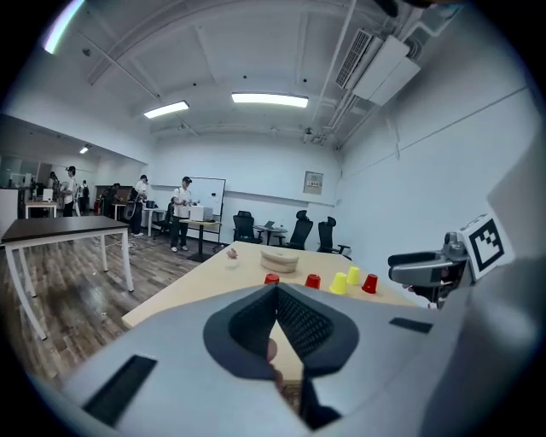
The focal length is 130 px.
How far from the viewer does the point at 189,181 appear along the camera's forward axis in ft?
7.855

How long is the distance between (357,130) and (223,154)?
126.02 inches

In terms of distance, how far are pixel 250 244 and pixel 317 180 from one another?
8.526 feet

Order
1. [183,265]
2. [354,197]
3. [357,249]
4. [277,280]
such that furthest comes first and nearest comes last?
[354,197]
[357,249]
[183,265]
[277,280]

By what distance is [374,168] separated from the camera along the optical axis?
1725 millimetres

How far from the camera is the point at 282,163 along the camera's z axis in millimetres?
3010

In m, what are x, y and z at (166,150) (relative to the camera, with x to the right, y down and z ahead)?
(-3.314, -2.167, 3.051)

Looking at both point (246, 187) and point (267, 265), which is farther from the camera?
point (246, 187)

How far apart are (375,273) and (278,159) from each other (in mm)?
3047

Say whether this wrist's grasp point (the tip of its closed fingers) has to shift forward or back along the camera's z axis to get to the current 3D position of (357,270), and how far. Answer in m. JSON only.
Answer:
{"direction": "forward", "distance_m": 0.443}

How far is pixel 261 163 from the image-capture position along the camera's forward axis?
3024mm

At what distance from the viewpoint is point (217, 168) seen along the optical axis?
3054mm

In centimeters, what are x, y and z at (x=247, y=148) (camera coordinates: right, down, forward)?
(-64.5, -184.0, 301.0)

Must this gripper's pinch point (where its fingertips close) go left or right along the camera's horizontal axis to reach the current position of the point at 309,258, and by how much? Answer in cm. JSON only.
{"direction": "right", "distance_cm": 26.0}

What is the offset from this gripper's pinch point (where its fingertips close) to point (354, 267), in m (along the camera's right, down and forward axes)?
(0.409, 0.191, 0.464)

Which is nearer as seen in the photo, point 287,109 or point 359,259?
point 359,259

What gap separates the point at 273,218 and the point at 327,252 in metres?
1.547

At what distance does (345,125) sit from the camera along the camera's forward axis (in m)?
2.183

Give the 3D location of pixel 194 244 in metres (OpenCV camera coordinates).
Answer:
(-1.986, 0.620, 2.917)

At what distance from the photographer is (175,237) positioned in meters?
2.260

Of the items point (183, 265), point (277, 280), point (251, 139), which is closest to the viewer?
point (277, 280)

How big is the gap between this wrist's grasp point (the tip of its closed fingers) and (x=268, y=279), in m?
0.328

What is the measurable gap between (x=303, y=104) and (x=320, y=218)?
95.37 inches

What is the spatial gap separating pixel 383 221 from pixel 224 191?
332.4cm

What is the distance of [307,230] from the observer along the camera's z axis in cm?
211.7

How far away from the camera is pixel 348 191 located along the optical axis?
2541 mm
